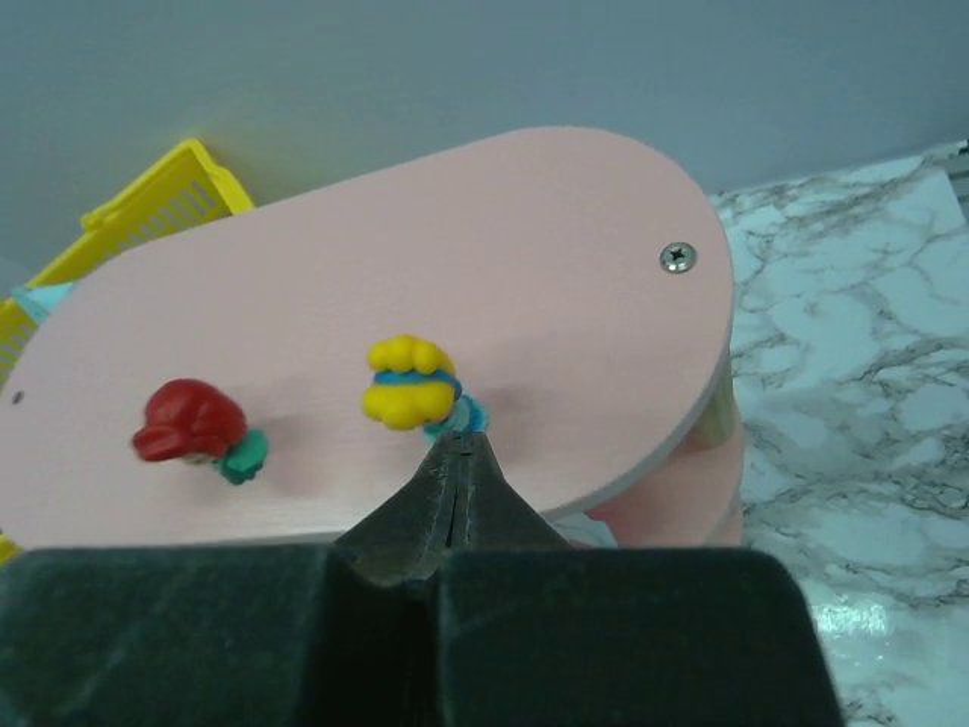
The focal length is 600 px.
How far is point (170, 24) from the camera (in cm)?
53.7
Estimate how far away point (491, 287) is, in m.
0.245
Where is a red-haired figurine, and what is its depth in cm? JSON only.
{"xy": [197, 424], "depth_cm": 21.8}
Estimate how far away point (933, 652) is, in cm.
41.9
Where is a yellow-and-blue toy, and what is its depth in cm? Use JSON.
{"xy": [415, 393], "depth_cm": 18.0}
